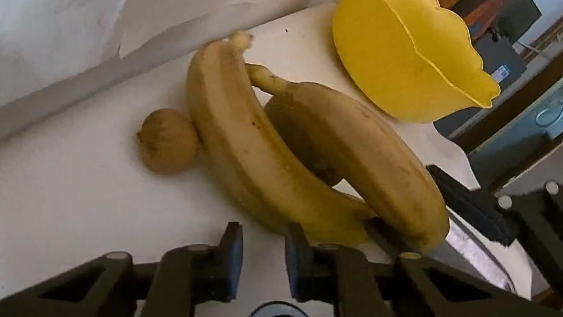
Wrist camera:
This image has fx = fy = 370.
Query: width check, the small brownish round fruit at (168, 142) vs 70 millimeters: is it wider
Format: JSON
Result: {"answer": false}
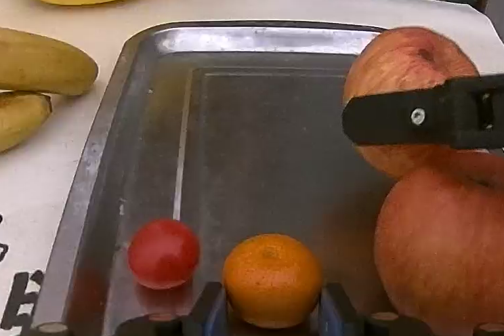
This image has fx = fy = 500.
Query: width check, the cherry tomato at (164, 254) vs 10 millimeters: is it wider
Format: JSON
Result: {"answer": true}
